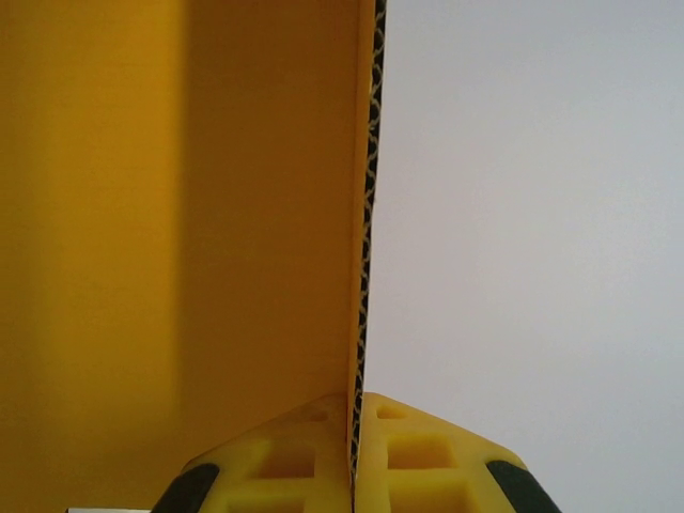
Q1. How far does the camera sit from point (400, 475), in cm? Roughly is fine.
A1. about 6 cm

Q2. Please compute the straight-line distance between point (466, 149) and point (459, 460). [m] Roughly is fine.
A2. about 0.23 m

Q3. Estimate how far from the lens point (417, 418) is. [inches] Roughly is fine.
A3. about 3 in

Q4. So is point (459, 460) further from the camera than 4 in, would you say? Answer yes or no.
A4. no

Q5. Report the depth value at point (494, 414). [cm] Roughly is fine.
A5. about 28 cm

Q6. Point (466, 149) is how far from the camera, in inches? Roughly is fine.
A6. about 10 in

